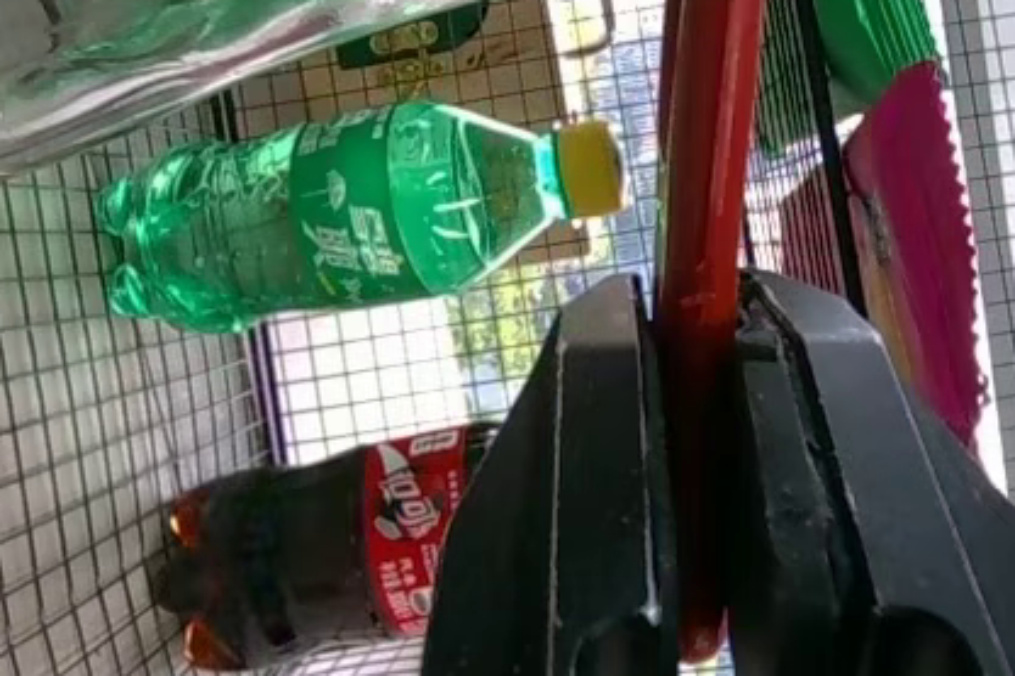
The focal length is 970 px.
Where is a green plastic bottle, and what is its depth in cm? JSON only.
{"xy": [400, 203], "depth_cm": 27.2}
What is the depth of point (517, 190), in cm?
28.9
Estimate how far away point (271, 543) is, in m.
0.292
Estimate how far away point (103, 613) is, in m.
0.266
